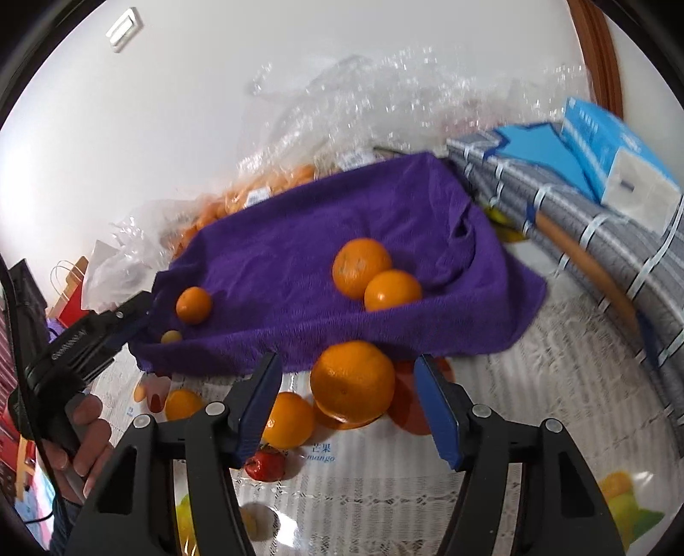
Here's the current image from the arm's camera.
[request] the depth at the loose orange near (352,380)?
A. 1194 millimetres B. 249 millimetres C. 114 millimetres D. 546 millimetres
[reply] C.
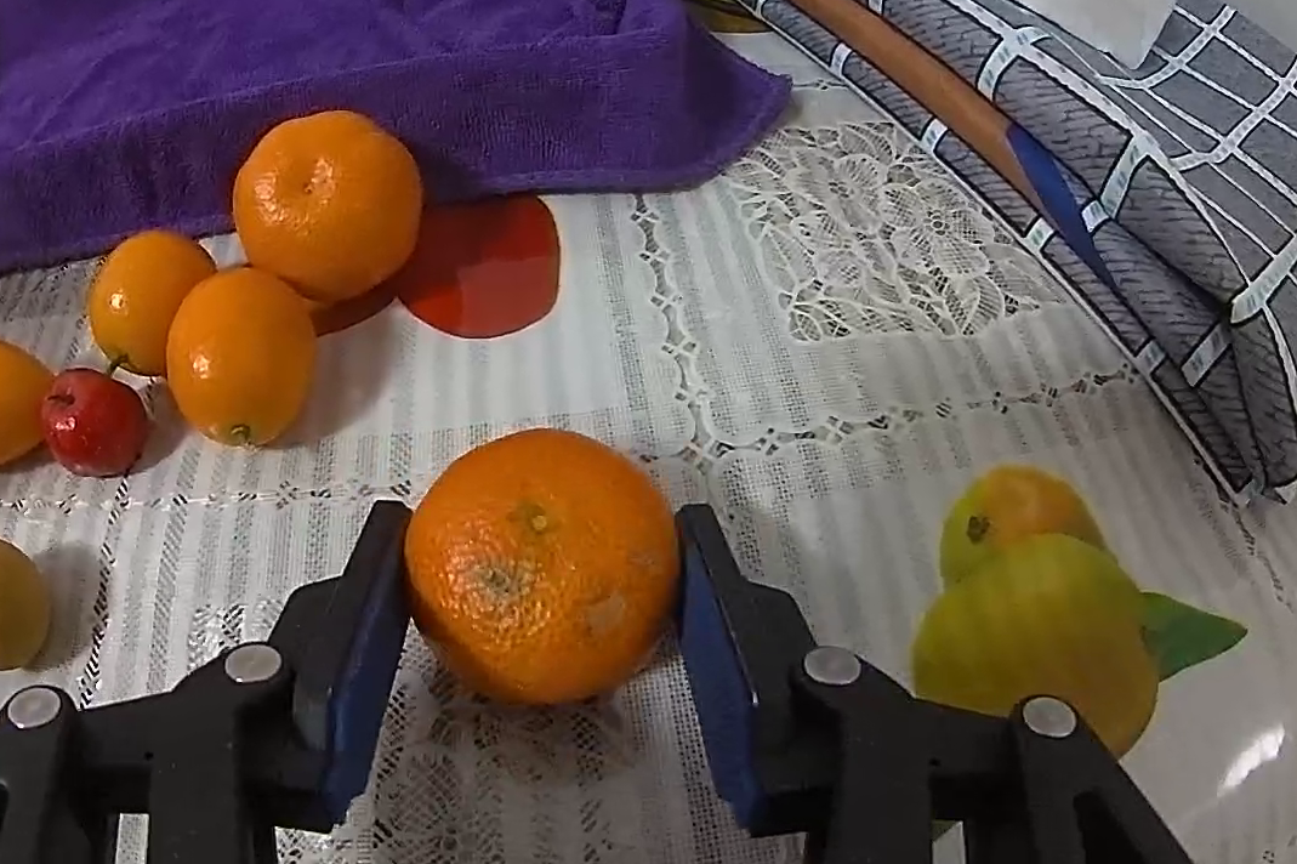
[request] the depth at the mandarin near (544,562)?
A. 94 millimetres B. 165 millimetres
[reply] A.
